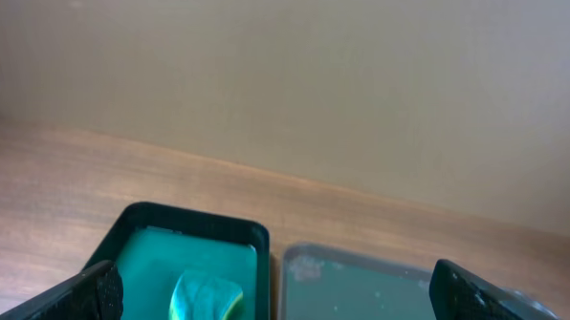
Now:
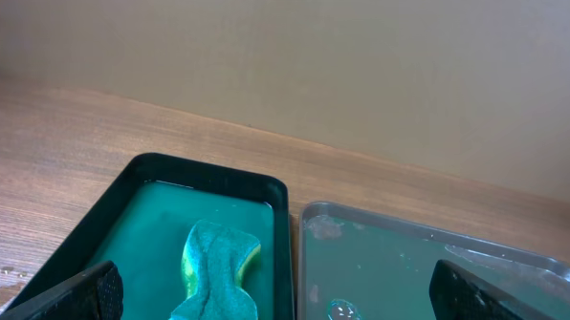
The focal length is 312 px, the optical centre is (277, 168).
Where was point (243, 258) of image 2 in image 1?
[225, 307]
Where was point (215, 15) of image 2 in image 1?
[204, 64]
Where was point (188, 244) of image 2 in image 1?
[175, 295]
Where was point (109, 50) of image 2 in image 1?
[103, 94]
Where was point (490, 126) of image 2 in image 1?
[463, 162]
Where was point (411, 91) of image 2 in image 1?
[388, 131]
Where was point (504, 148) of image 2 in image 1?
[477, 182]
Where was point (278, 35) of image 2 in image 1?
[263, 82]
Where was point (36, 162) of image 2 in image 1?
[33, 212]
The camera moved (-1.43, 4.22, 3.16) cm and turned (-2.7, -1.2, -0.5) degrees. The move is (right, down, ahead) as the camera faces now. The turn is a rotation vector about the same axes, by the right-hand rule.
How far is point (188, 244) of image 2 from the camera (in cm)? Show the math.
Same point in image 1: (175, 295)
Lens distortion: small
With the camera's turn undone = (175, 295) rotated by (2.7, 1.2, 0.5) degrees = (183, 277)
Parallax in y = 277 - 244 = 33 px
Pixels from centre = 277 - 168 = 109 px
Depth = (focal length · move down - pixels from centre · move ahead) / parallax = (312 · 4.22 - 109 · 3.16) / 33 = (1316.64 - 344.44) / 33 = 972.2 / 33 = 29.5 cm
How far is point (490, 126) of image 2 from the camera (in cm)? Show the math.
Same point in image 1: (463, 162)
Lens distortion: small
With the camera's turn undone = (463, 162) rotated by (2.7, 1.2, 0.5) degrees = (472, 149)
Parallax in y = 149 - 126 = 23 px
Pixels from centre = 149 - 168 = -19 px
Depth = (focal length · move down - pixels from centre · move ahead) / parallax = (312 · 4.22 - (-19) · 3.16) / 23 = (1316.64 - (-60.04)) / 23 = 1376.68 / 23 = 59.9 cm
